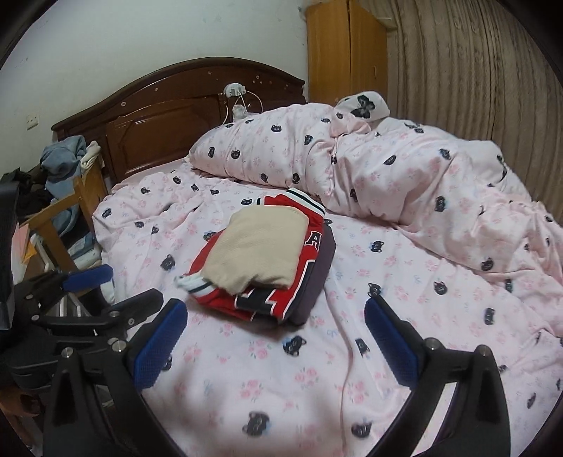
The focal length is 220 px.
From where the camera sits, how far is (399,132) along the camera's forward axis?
1.420ft

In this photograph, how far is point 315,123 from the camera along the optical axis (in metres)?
0.559

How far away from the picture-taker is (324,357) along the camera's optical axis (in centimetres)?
23.4

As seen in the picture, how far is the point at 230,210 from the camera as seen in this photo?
539 millimetres

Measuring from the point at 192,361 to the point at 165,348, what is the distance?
0.616ft

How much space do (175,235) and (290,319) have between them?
0.965ft

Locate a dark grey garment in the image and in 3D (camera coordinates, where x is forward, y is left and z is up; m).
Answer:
(317,278), at (0.300, -0.058, -0.060)

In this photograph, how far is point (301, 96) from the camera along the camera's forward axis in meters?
1.471

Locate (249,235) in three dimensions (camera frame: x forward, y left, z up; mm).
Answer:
(295, 36, 1)

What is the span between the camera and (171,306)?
0.329 ft

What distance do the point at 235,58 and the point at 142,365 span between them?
5.053 feet

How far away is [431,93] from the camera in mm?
1193

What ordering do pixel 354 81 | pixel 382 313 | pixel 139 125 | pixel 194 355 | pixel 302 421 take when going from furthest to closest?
pixel 354 81
pixel 139 125
pixel 194 355
pixel 302 421
pixel 382 313

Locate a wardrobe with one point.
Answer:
(347, 53)

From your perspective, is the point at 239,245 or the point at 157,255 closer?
the point at 239,245

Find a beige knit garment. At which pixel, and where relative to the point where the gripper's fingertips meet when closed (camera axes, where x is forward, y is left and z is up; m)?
[259, 248], offset (0.147, 0.023, 0.021)

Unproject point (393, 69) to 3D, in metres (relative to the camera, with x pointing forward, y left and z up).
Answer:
(1.319, -1.081, 1.538)

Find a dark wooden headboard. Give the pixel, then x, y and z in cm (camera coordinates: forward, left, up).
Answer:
(169,116), at (95.0, 58.6, 65.6)

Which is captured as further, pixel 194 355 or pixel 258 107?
pixel 258 107

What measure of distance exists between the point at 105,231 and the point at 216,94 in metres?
1.083

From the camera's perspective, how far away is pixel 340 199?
49.1 cm
